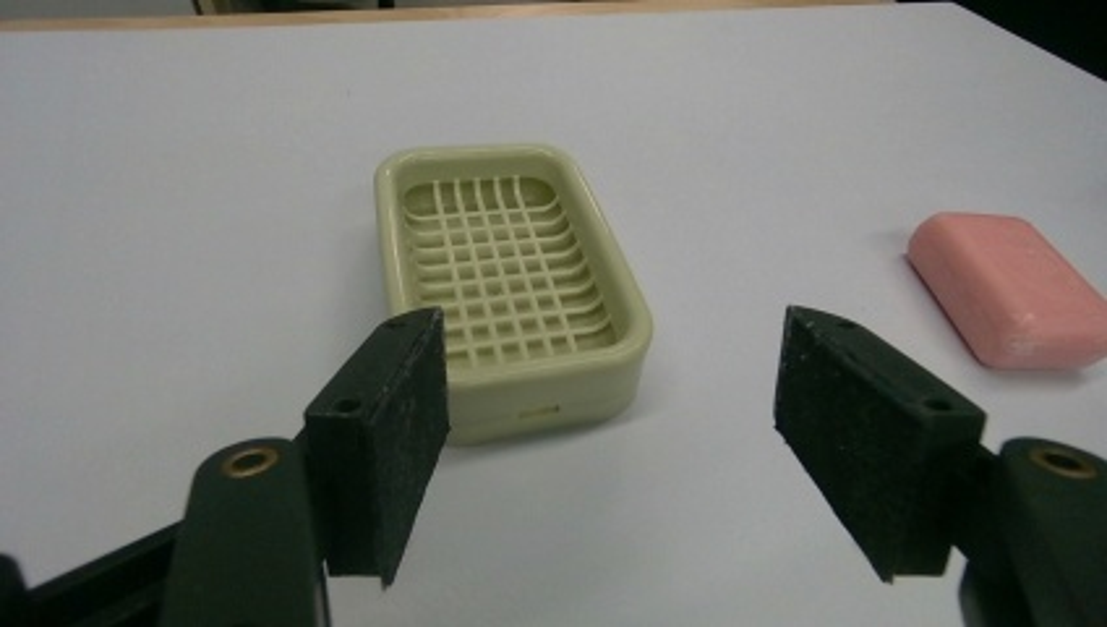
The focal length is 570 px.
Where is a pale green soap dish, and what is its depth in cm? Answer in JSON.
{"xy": [502, 254], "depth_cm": 23.3}
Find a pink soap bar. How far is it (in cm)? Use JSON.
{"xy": [1024, 306], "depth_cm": 22.6}
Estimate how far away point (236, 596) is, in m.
0.05
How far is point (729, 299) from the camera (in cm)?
24.8
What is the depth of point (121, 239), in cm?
22.9
